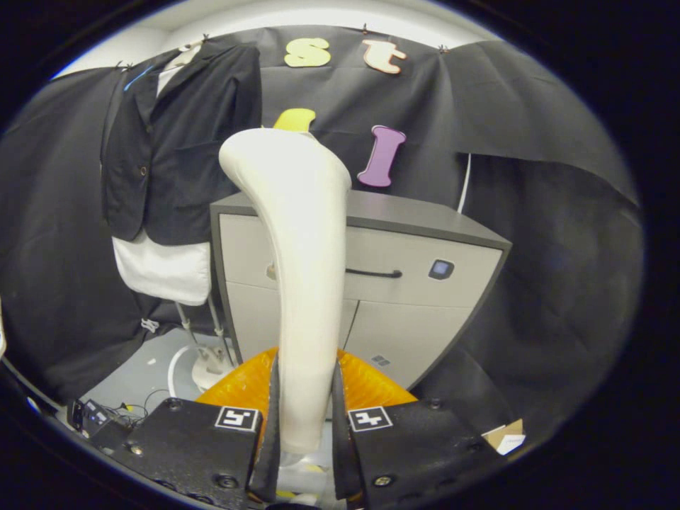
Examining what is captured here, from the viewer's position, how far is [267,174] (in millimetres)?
108

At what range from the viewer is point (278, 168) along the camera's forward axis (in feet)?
0.35

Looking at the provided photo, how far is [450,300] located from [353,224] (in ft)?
0.71

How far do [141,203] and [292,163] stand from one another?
38.4cm

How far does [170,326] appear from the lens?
92.5 centimetres

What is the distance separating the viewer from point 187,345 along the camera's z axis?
2.763ft

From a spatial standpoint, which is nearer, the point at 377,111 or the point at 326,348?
the point at 326,348

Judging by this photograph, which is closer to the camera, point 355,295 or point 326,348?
point 326,348

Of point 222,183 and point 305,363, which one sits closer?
point 305,363

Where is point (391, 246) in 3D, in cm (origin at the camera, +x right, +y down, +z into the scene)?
(6.7, -1.3, 29.0)

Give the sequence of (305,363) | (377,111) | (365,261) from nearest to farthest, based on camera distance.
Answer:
(305,363) → (365,261) → (377,111)

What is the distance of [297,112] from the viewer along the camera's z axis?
570 mm

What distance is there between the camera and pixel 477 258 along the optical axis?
300 millimetres

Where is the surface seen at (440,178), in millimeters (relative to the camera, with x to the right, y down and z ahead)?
(360, -304, 698)

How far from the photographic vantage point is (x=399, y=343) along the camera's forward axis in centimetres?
37.4

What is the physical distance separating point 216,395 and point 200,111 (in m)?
0.45

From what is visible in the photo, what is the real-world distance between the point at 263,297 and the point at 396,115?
2.425ft

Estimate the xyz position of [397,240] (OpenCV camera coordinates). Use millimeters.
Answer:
(73, -21, 287)

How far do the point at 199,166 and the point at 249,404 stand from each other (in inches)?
15.68

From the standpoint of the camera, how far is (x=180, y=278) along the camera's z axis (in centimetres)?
37.1

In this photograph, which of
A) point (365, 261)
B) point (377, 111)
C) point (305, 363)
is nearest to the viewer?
point (305, 363)

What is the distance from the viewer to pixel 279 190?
10.8 cm

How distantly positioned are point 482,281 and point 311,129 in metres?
0.67
